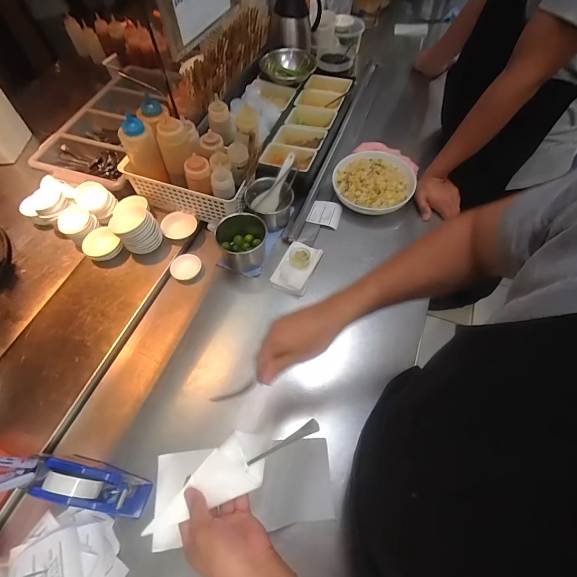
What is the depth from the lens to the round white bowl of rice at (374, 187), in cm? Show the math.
Opposite edges: (331, 183), (416, 183)
True size parallel to the image plane ≈ 22.5 cm
Apparent size = 416 - 331 = 85 px
Focal length ≈ 340 px
Depth = focal length · true size / apparent size = 340 · 22.5 / 85 = 90.0 cm
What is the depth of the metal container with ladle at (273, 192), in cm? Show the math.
Opposite edges: (285, 158), (285, 225)
True size parallel to the image plane ≈ 17.1 cm
Apparent size = 225 - 158 = 67 px
Depth = focal length · true size / apparent size = 340 · 17.1 / 67 = 86.8 cm
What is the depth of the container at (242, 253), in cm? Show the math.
Opposite edges: (241, 212), (242, 274)
True size parallel to the image plane ≈ 14.6 cm
Apparent size = √((242 - 241)² + (274 - 212)²) = 62 px
Depth = focal length · true size / apparent size = 340 · 14.6 / 62 = 80.1 cm
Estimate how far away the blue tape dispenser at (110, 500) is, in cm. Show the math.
Opposite edges: (36, 472), (149, 497)
True size parallel to the image plane ≈ 19.1 cm
Apparent size = √((149 - 36)² + (497 - 472)²) = 116 px
Depth = focal length · true size / apparent size = 340 · 19.1 / 116 = 56.0 cm
